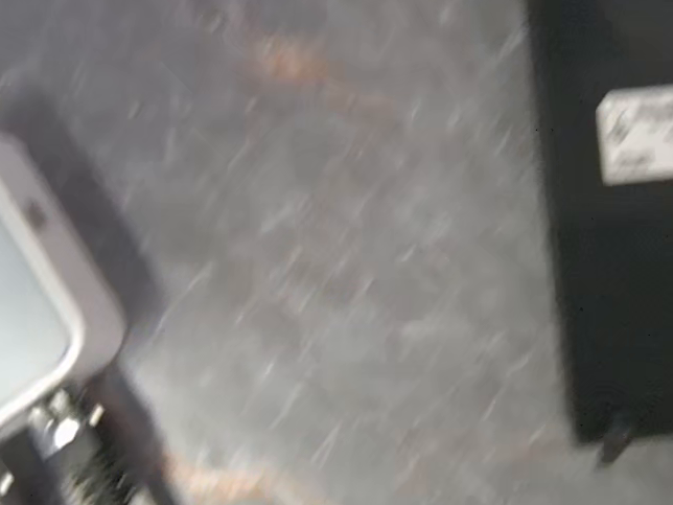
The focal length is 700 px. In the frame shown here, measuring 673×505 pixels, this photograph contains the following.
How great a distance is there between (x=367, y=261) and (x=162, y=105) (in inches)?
2.92

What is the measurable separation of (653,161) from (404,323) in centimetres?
8.0

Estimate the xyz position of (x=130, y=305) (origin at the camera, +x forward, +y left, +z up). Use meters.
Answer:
(0.218, 0.056, -0.013)

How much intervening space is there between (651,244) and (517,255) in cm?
4.1

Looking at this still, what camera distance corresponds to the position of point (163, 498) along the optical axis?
0.706 ft

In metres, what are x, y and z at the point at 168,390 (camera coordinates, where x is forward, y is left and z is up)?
(0.215, 0.045, -0.036)

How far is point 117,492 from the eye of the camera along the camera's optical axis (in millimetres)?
205

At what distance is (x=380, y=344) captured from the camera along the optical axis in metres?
0.20

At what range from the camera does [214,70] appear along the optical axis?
0.21 meters

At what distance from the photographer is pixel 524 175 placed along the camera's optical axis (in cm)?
19.6

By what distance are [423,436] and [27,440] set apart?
0.11 m

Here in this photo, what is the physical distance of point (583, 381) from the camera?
16.7 cm

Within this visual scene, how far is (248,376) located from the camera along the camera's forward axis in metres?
0.21

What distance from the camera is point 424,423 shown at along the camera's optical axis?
0.20m

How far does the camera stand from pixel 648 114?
6.52 inches

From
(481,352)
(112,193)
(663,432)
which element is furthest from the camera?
(112,193)

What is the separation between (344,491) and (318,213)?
2.89 inches

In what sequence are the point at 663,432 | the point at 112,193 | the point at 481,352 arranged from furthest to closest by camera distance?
the point at 112,193 → the point at 481,352 → the point at 663,432

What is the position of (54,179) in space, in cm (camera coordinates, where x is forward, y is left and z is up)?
(22.3, 7.9, 2.1)

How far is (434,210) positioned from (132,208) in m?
0.09

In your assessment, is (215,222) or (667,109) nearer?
(667,109)

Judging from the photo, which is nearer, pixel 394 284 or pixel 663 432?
pixel 663 432

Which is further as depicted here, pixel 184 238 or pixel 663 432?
pixel 184 238
